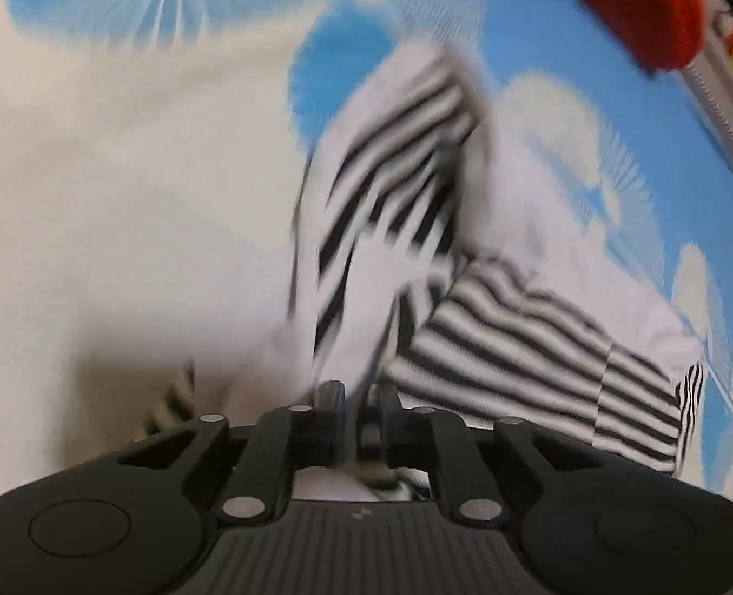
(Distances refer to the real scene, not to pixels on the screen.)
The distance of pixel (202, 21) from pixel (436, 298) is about 21.0 cm.
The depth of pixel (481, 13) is 28.1 cm.
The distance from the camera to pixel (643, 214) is 32.6 cm.
